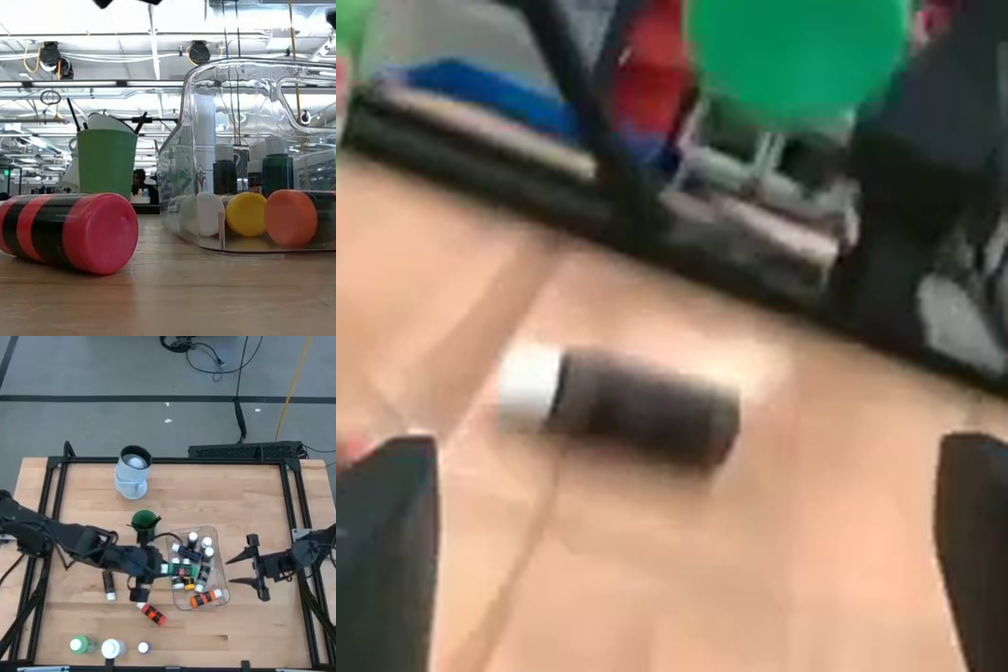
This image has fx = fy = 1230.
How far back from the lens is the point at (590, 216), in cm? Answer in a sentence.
The point at (590, 216) sits 68.9 cm from the camera.
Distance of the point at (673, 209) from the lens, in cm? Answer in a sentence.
The depth of the point at (673, 209) is 72.2 cm.
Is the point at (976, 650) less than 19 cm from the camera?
Yes
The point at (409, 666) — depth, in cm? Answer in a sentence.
The point at (409, 666) lies at roughly 9.4 cm from the camera.
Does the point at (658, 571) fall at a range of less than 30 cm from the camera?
No
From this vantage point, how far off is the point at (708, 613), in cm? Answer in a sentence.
From the lens, the point at (708, 613) is about 42.8 cm away.
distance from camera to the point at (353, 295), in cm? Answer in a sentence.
The range from the camera to the point at (353, 295) is 54.2 cm.
